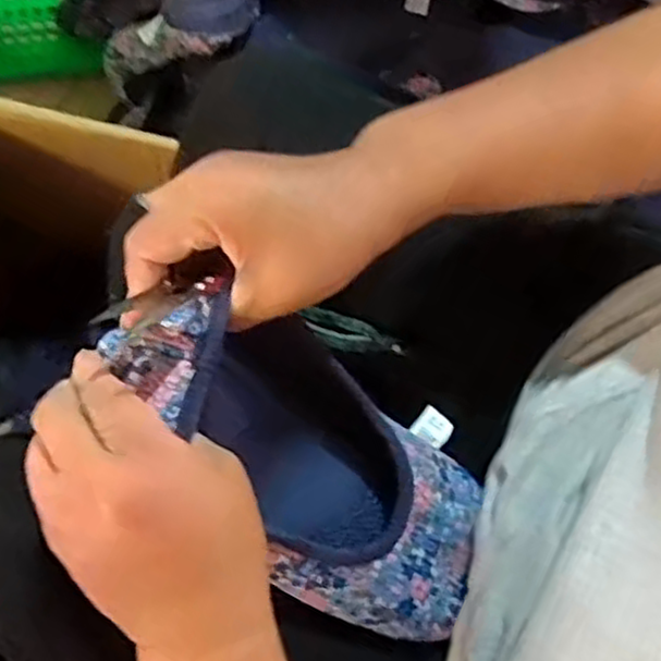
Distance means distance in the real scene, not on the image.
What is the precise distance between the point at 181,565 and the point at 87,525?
1.57 inches

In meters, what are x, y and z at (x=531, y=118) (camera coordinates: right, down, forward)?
(0.088, -0.093, 0.352)

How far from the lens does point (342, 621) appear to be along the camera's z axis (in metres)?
0.43

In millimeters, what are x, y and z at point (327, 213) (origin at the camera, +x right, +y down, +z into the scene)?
(-2, -49, 335)

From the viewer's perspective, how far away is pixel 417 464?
16.55 inches

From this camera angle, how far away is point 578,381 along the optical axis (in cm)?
44.9

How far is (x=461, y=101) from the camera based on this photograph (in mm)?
363

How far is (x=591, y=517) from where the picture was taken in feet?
1.18

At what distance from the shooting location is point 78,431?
1.040 feet

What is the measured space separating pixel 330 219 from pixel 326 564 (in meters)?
0.17

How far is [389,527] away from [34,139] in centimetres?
44.1

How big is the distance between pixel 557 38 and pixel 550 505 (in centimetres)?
57.4

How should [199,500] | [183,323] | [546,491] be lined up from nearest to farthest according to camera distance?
1. [199,500]
2. [183,323]
3. [546,491]

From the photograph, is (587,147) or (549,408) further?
(549,408)

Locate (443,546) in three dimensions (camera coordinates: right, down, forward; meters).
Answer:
(0.060, 0.115, 0.429)

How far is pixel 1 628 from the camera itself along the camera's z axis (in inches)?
16.39

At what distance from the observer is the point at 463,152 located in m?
0.35

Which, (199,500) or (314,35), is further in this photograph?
(314,35)

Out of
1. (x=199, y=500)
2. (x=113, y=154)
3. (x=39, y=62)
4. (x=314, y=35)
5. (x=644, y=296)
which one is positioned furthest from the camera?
(x=39, y=62)

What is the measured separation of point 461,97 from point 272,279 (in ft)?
0.40

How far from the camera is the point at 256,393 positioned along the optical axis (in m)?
0.39

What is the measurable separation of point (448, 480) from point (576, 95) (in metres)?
0.20

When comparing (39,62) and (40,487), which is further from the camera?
(39,62)
